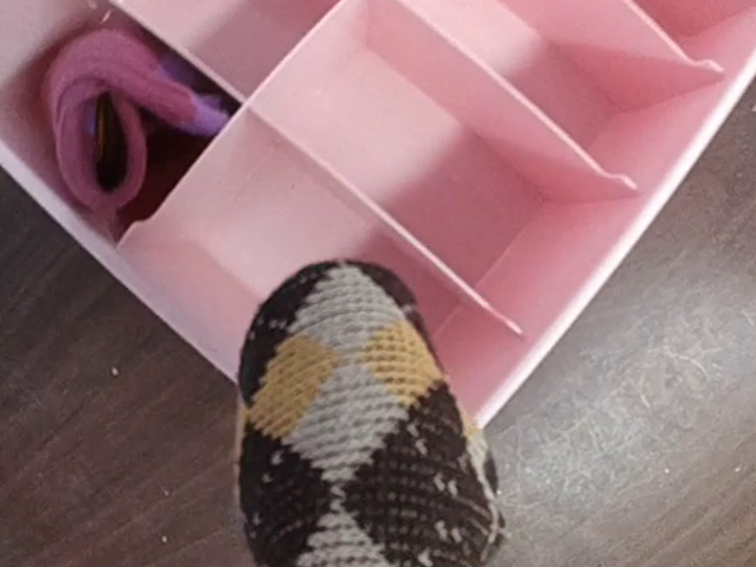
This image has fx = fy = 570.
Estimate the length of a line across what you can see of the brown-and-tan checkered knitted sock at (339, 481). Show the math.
Actual span ≈ 3.9 cm
Edges: (239, 483), (494, 479)
Apparent span = √((494 - 239)² + (483 - 479)²) = 255 px
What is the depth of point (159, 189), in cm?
17.6
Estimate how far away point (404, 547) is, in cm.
6.5
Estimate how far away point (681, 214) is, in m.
0.24
